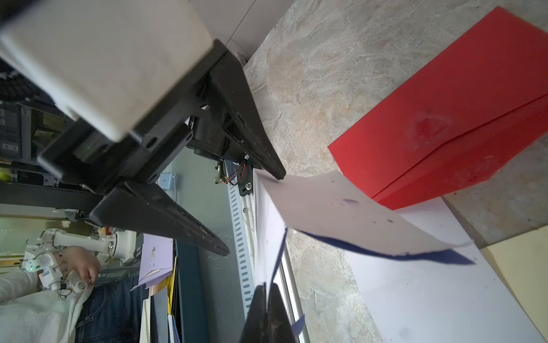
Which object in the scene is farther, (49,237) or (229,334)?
(49,237)

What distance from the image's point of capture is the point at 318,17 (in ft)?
1.381

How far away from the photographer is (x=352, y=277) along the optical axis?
271mm

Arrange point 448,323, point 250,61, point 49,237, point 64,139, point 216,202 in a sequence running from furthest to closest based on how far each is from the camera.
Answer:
point 49,237 → point 250,61 → point 216,202 → point 448,323 → point 64,139

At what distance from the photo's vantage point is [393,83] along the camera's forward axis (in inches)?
11.66

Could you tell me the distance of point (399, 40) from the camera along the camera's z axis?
11.98 inches

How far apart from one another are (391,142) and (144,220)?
0.959ft

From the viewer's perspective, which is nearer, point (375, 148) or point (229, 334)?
point (375, 148)

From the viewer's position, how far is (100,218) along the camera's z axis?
0.292ft

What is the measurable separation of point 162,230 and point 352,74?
349 millimetres

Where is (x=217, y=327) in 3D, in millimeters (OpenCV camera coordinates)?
(-124, 319, 411)

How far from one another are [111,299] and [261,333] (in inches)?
38.17

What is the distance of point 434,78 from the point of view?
26.3 cm

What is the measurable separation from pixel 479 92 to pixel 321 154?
188mm

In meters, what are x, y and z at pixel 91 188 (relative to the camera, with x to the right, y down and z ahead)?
(-0.094, 0.008, 0.096)

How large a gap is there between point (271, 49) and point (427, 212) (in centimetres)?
45.8

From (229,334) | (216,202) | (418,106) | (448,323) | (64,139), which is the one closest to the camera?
(64,139)

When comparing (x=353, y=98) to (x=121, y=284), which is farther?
(x=121, y=284)

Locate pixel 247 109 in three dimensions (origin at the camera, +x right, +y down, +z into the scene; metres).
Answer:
(-0.016, -0.033, 0.117)

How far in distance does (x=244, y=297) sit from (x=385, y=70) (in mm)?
436

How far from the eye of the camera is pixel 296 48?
1.453ft

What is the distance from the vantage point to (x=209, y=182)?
21.96 inches

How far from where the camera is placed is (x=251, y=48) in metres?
0.610
